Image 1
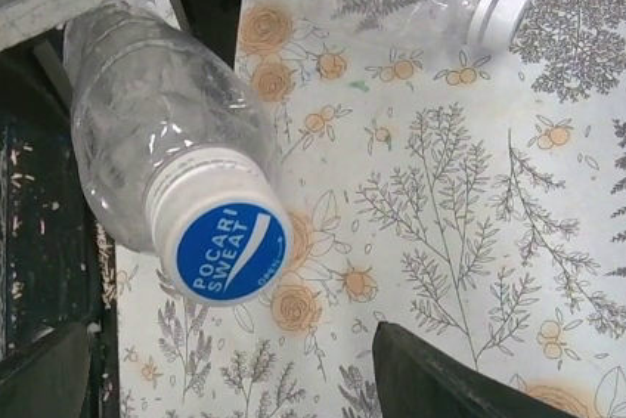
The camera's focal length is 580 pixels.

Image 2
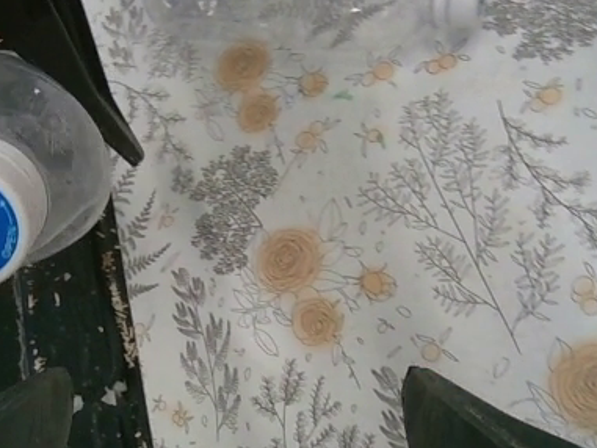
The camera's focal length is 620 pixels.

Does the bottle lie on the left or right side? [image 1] left
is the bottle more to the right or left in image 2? left
